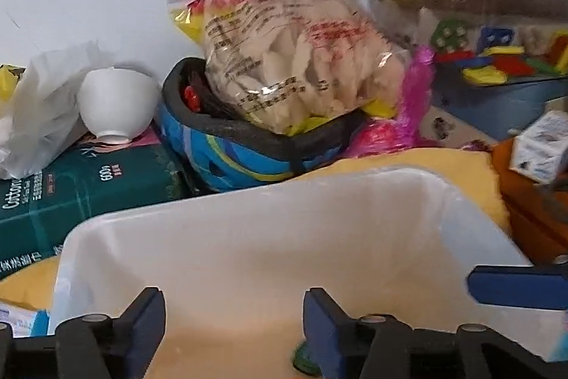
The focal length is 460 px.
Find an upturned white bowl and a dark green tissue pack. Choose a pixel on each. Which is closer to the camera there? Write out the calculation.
Upturned white bowl: at (117, 103), depth ≈ 47.0 cm
Dark green tissue pack: at (50, 213), depth ≈ 41.4 cm
Depths: 41.4 < 47.0
Closer: dark green tissue pack
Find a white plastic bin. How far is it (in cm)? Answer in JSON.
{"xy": [448, 201], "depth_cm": 29.5}
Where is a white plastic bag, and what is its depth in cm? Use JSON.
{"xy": [13, 115], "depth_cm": 39.4}
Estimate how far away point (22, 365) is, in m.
0.087
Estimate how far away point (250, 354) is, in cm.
35.5
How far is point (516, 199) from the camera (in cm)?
41.8
